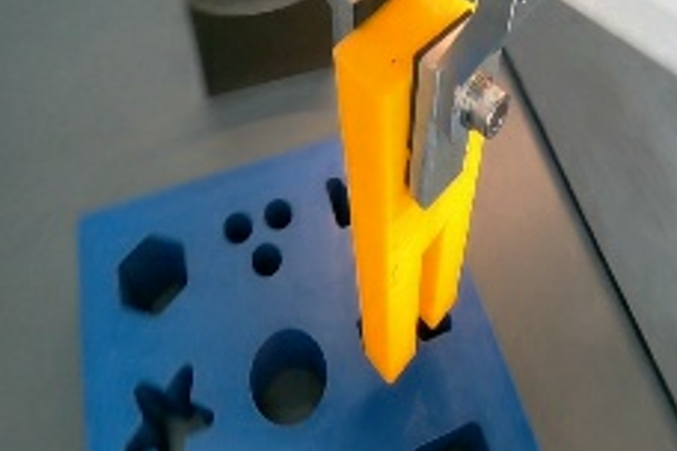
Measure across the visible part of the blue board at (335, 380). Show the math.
Real span ≈ 23.6 cm
Edges: (87, 391), (509, 374)
Span in the image = √((509 − 87)² + (391 − 374)²) = 422 px
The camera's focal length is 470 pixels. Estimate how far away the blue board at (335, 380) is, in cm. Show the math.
Distance from the camera = focal length × real span / span in the image = 470 × 23.6 / 422 = 26.3 cm
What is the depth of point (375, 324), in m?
0.205
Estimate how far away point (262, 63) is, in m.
0.404
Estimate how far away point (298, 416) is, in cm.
30.2
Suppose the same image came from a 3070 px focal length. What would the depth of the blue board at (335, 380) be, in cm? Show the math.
Distance from the camera = focal length × real span / span in the image = 3070 × 23.6 / 422 = 171.7 cm
